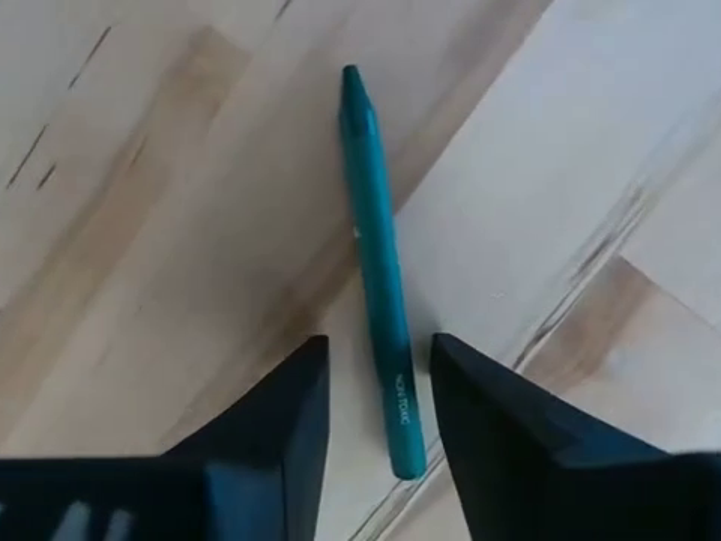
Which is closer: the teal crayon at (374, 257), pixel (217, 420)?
Pixel (217, 420) is closer to the camera.
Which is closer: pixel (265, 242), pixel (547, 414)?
Pixel (547, 414) is closer to the camera.
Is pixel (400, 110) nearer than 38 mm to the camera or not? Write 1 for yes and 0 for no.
0
